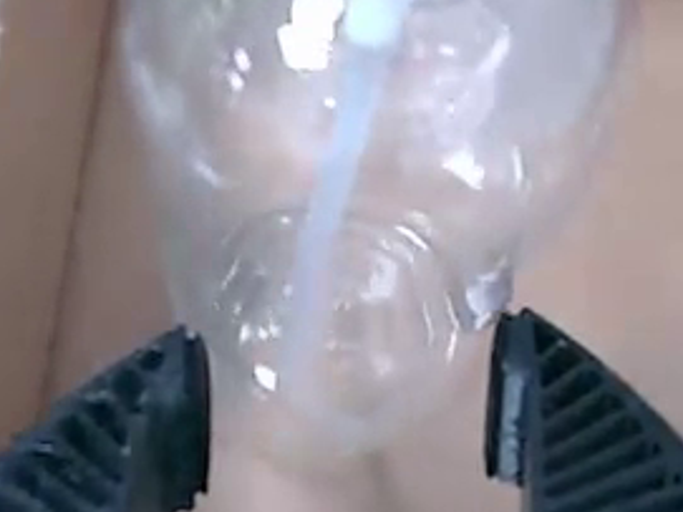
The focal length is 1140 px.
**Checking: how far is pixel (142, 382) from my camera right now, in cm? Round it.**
12

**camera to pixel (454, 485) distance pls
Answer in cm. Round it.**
17

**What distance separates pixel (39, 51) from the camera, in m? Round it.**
0.15

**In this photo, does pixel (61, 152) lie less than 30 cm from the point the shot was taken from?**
yes

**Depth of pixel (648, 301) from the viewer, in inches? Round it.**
7

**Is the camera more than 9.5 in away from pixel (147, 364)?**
no

